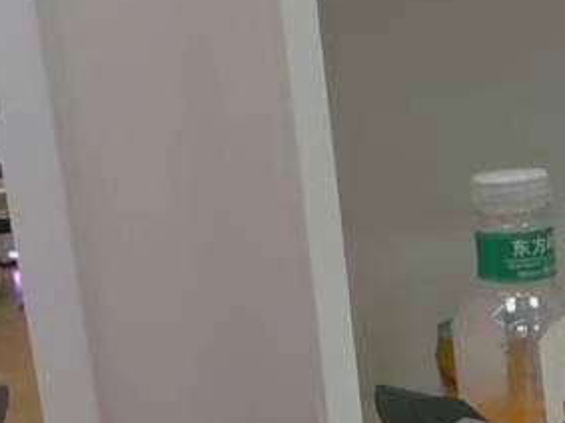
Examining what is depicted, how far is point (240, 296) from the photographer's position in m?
0.68

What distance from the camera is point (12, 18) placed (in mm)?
634

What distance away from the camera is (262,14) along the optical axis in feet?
2.12

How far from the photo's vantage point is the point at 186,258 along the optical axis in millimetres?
676

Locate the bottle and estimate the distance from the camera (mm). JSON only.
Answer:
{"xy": [516, 328], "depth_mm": 440}

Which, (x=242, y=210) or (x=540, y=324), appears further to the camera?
(x=242, y=210)

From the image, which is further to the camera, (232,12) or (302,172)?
(232,12)

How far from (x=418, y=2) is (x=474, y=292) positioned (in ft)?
0.88

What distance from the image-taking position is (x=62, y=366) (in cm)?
68.0

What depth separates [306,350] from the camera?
27.06 inches

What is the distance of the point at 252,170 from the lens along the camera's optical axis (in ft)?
2.18

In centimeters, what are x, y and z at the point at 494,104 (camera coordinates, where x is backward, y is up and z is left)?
(-64.8, 8.3, -16.1)

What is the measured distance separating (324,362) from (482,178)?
13.3 centimetres

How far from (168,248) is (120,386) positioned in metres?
0.14

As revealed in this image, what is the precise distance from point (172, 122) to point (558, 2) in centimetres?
31.0

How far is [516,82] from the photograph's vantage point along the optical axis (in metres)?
0.65

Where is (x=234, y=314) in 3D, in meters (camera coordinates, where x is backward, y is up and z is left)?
(-0.683, -0.089, 0.043)

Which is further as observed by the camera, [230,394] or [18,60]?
[230,394]
